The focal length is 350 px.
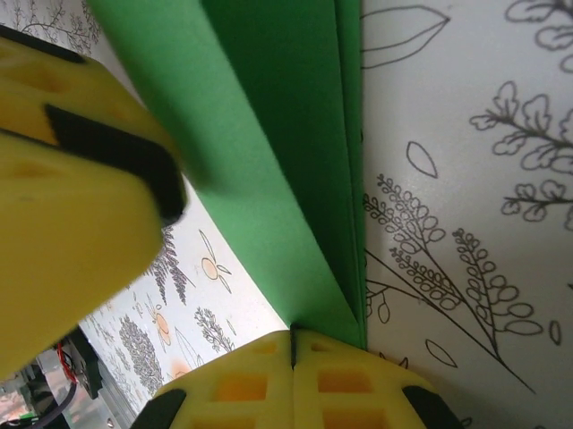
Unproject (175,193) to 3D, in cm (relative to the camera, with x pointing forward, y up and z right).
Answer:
(6.3, 0.4, -2.1)

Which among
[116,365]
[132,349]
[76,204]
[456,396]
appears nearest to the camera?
[76,204]

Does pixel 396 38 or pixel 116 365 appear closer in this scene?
pixel 396 38

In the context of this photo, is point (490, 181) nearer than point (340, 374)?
Yes

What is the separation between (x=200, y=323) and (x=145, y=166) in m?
0.091

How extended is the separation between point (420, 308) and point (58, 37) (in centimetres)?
17.5

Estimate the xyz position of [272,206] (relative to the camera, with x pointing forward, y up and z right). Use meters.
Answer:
(0.074, 0.002, -0.003)

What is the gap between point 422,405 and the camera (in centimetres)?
5.8

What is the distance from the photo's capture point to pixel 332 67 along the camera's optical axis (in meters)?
0.060

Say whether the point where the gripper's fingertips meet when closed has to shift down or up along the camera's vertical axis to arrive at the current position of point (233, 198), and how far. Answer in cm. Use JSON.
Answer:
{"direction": "up", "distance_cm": 3.9}

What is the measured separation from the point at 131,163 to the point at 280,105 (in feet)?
0.093

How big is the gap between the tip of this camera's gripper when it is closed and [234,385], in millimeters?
25

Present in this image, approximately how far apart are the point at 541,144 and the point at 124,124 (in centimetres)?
6.6

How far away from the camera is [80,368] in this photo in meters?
0.332

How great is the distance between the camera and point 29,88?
5.9 centimetres

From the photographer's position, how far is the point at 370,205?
67 millimetres

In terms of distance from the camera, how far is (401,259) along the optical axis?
0.215 feet

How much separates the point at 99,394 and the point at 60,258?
14.95 inches

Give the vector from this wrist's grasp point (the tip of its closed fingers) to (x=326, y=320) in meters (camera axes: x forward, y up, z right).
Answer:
(-0.012, 0.011, 0.007)

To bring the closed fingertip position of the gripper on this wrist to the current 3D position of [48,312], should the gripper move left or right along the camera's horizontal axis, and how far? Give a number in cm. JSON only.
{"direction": "left", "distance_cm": 3.3}

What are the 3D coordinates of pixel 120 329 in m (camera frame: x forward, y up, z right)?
(0.222, -0.074, -0.108)

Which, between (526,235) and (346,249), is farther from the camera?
(346,249)

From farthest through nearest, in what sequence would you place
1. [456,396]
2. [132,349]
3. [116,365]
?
[116,365], [132,349], [456,396]

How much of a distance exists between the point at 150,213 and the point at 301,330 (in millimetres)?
53

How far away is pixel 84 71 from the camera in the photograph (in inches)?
2.83

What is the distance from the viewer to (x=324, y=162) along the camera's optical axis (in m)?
0.066

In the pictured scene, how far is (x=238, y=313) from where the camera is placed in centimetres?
11.3
